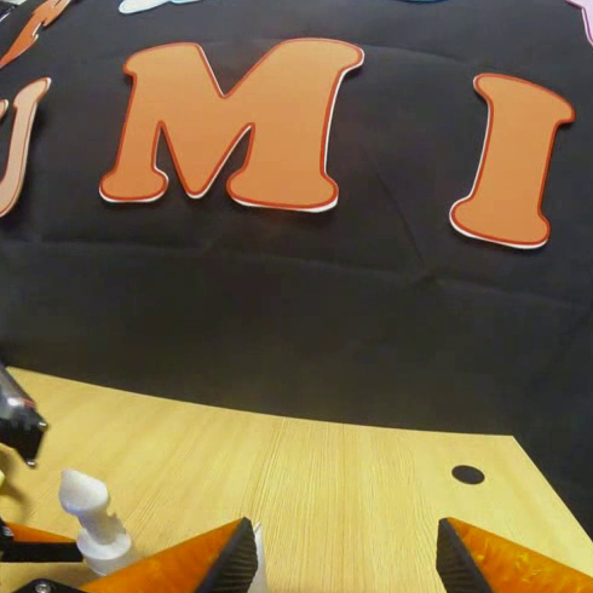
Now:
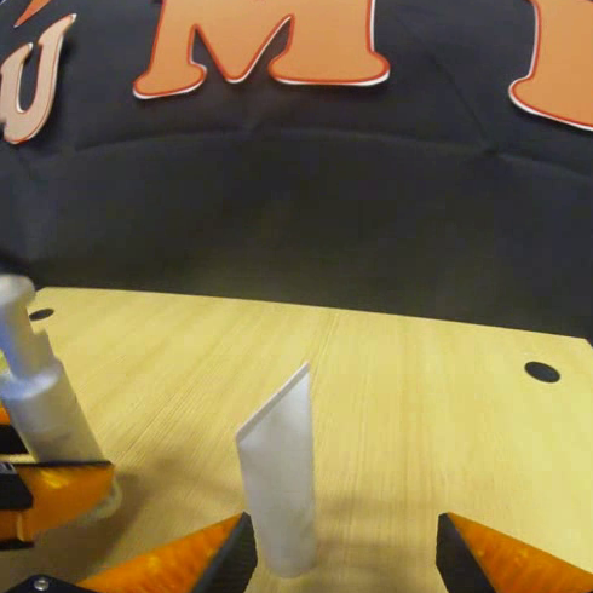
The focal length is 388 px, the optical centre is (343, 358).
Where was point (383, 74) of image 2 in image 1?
[331, 200]
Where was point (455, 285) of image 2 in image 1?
[390, 395]
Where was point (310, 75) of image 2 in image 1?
[263, 198]
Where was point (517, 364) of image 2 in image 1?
[445, 469]
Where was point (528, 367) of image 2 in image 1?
[455, 471]
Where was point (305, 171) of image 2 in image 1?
[256, 292]
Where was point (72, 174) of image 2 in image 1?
[40, 265]
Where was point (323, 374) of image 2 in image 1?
[271, 483]
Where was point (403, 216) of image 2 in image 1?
[344, 336]
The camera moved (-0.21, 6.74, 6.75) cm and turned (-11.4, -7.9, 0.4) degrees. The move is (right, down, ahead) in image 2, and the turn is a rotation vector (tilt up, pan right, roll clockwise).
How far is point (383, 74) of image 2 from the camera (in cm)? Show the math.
Same point in image 1: (331, 200)
Lens distortion: too large to triangulate
Estimated depth ≈ 35.7 cm
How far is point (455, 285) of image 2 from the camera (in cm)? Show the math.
Same point in image 1: (390, 395)
Lens distortion: too large to triangulate
Estimated depth ≈ 55.7 cm
